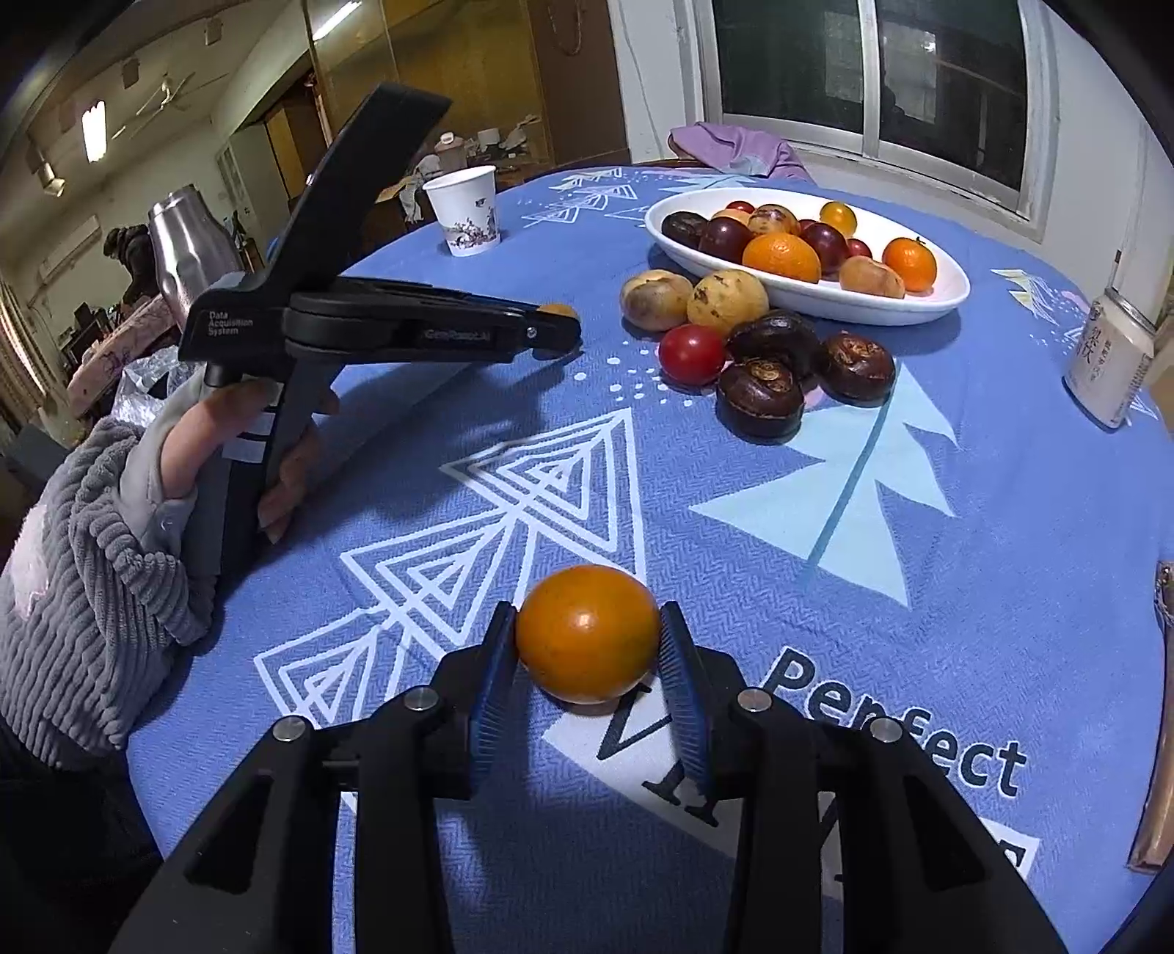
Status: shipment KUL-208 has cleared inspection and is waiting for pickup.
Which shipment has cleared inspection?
The shipment that has cleared inspection is KUL-208.
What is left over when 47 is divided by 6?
The remainder is 5.
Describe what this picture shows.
A black gripper holds an orange fruit above a table with a blue cloth, while a person's hand holds another black device near a white dish of assorted produce.
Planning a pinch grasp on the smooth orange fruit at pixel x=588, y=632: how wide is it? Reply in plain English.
Just about 0.036 meters.
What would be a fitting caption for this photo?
A gripper holds a round orange fruit over a blue patterned tablecloth.
